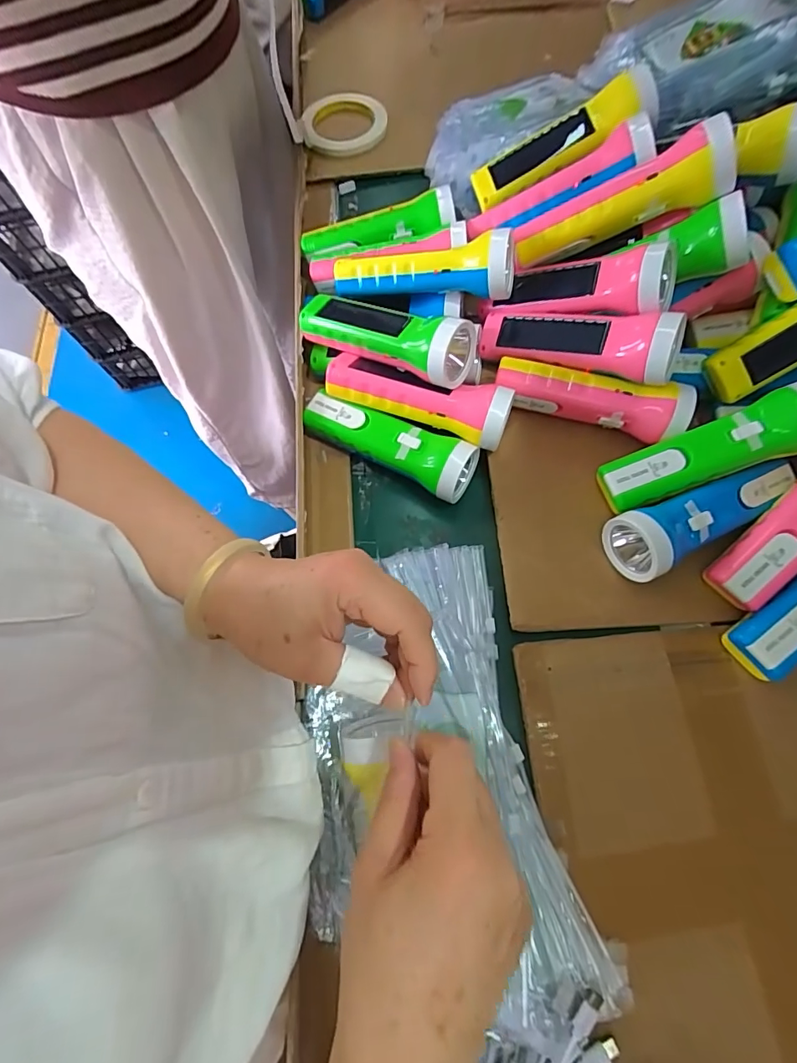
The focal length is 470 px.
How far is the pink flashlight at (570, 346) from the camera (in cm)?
39.7
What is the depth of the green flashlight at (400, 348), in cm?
40.4
